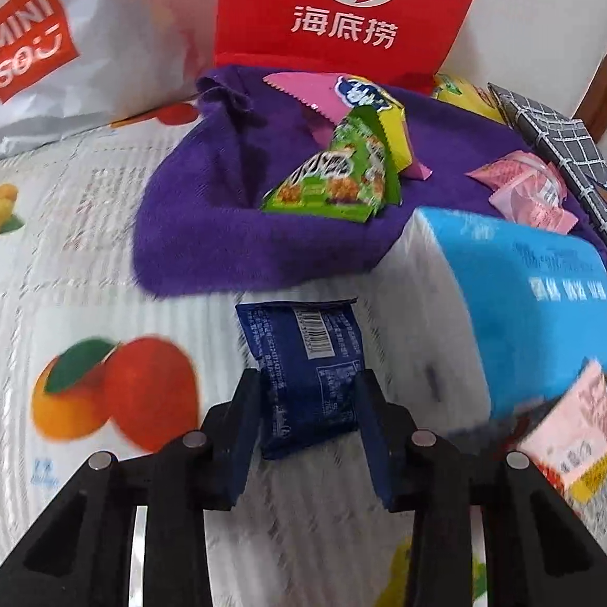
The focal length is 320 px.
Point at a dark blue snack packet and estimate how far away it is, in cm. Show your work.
Location: (305, 348)
Endpoints: (295, 302), (320, 441)
Apparent span = √((320 - 295)² + (441 - 302)²) = 141 px
Actual span ≈ 5.7 cm
Depth = focal length × actual span / apparent span = 320 × 5.7 / 141 = 12.9 cm
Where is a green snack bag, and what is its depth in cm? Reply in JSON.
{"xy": [349, 179], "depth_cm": 13.9}
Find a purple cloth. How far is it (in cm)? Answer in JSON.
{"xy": [203, 234], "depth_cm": 12.6}
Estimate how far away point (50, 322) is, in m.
0.119
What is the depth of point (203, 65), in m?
0.247
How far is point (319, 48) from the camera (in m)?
0.226
